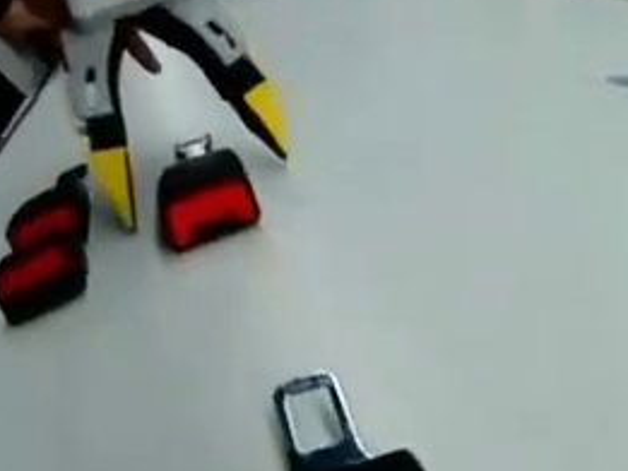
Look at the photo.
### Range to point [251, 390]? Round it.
Around 18cm.

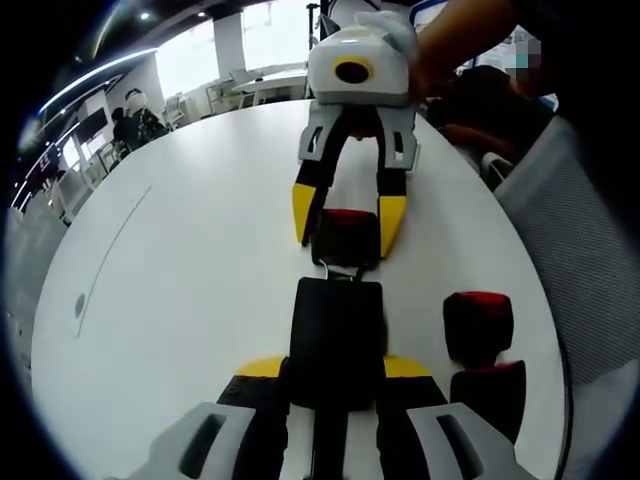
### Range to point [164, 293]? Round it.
Around 15cm.

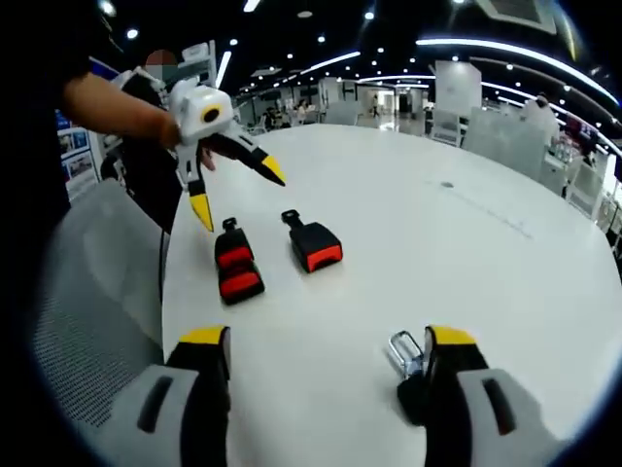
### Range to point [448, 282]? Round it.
Around 20cm.

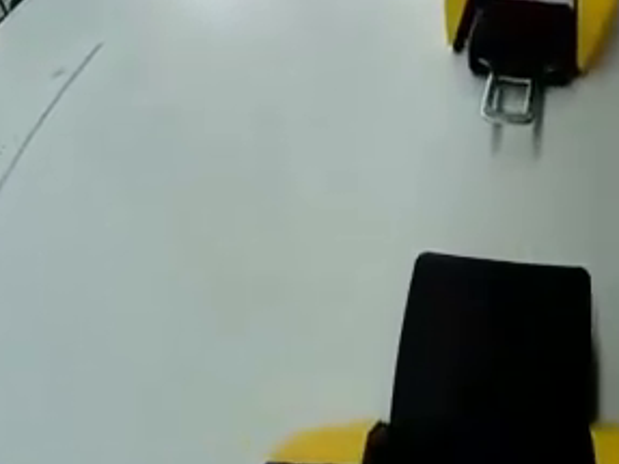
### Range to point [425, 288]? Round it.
Around 11cm.

